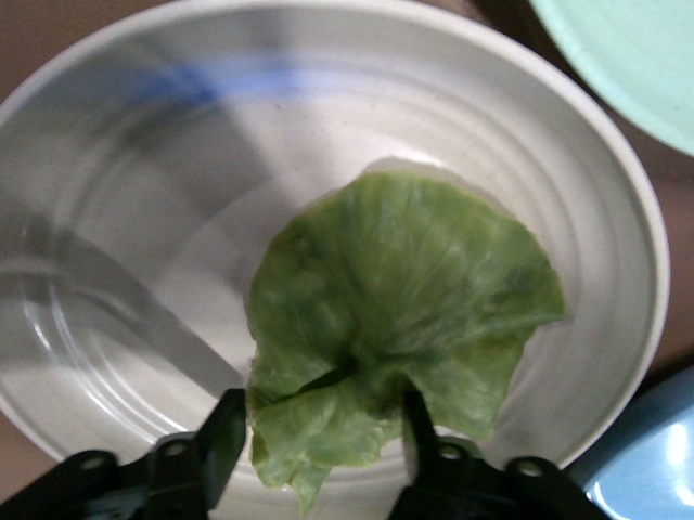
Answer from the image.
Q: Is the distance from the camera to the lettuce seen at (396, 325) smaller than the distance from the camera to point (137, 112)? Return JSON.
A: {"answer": false}
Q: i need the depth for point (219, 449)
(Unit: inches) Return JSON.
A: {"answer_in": 5.0}
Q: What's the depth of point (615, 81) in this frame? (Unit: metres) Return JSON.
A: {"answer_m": 0.082}
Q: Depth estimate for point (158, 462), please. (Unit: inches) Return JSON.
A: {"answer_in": 4.2}
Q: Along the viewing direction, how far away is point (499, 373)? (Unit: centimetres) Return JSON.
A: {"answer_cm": 14.7}
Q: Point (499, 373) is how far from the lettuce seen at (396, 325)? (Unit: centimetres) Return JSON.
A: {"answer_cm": 4.8}
